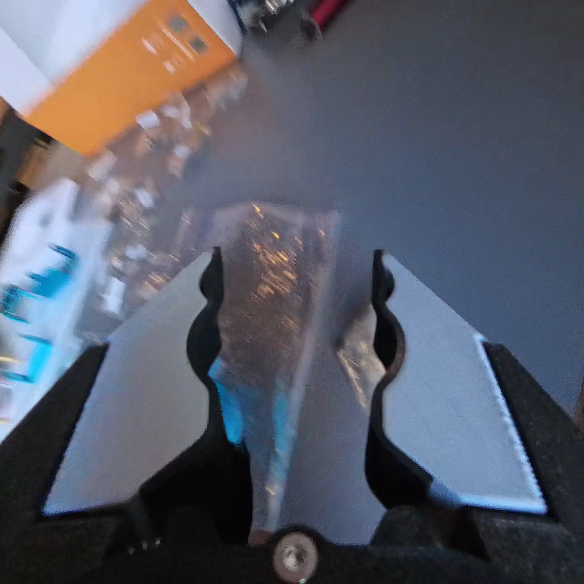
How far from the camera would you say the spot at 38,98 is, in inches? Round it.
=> 19
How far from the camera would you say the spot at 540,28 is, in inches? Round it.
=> 9
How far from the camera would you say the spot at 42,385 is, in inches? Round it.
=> 17
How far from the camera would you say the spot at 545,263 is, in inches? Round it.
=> 7
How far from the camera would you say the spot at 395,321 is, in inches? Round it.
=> 4
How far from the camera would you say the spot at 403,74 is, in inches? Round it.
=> 11
